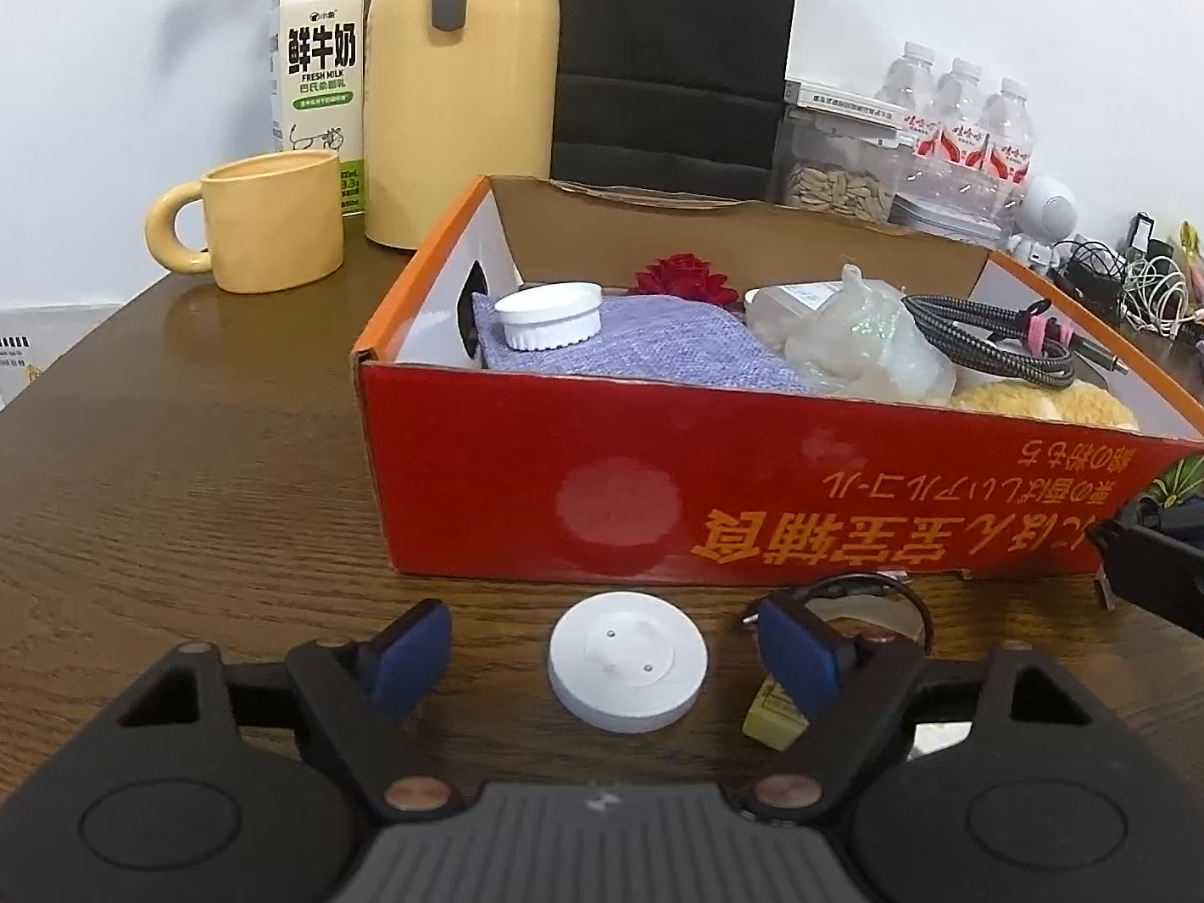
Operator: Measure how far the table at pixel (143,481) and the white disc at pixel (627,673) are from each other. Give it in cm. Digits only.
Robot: 19.6
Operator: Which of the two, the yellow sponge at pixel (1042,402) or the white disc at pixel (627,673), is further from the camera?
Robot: yellow sponge
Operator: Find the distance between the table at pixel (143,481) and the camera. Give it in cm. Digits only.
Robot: 19.9
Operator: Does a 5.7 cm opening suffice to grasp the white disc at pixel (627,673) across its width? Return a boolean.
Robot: true
